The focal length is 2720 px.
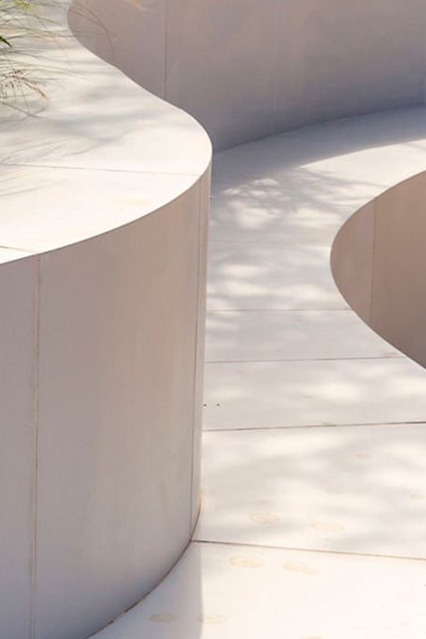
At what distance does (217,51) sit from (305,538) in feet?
17.3

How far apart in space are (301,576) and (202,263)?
63 cm

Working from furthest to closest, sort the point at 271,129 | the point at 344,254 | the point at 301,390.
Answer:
the point at 271,129
the point at 344,254
the point at 301,390

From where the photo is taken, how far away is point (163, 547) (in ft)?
16.2

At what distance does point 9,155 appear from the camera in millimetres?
5249

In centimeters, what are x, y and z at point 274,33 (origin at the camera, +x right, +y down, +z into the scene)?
(24, -112, 1072)

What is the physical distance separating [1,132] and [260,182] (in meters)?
4.39

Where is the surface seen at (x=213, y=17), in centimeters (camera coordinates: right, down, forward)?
(0, -114, 1026)

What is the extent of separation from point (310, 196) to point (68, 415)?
209 inches

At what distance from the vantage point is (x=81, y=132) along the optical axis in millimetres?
5475

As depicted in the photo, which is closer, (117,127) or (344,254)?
(117,127)

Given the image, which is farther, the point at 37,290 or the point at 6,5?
the point at 6,5

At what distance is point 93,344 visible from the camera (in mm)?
4321

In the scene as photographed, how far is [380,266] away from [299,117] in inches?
69.7

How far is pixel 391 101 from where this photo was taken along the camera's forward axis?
11.7 m

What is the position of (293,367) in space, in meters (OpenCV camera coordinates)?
(0.20, 0.12, 6.86)

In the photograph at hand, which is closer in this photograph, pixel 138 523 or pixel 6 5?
pixel 138 523

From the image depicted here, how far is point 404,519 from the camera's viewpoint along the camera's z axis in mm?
5419

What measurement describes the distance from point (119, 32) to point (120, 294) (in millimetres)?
5010

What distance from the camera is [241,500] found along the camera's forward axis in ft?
18.2

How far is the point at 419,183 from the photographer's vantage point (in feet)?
32.1

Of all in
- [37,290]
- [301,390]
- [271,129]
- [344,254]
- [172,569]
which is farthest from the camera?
[271,129]

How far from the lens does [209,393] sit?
6521 millimetres
